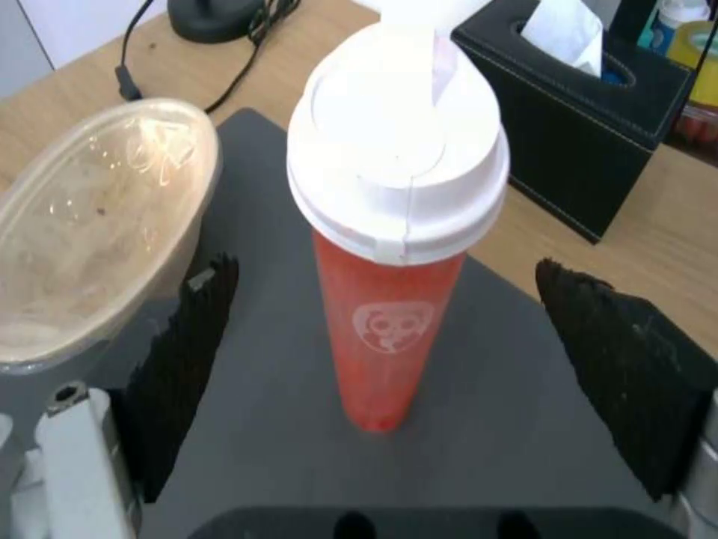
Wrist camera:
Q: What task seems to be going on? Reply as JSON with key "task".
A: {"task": "grasping the red drink cup"}
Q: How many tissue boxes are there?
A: Just one
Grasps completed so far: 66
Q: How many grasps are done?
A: So far, 66 grasps have been completed.
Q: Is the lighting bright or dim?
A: The lighting is bright, with some white areas overexposed.
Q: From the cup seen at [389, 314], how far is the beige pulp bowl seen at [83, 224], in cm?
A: around 29cm
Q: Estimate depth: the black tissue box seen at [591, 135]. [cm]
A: around 32cm
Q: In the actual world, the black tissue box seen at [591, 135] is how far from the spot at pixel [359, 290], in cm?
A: around 29cm
